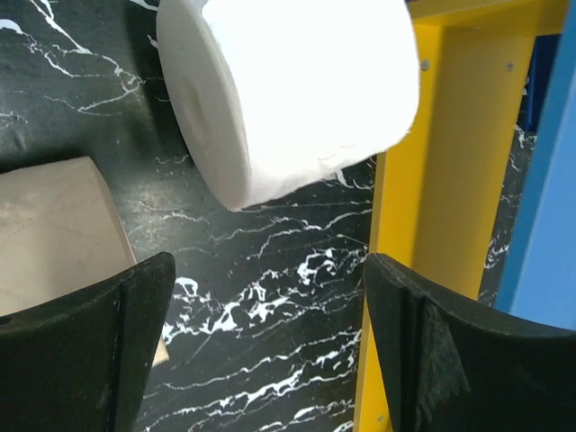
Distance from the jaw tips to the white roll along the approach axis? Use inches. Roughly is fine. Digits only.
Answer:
2
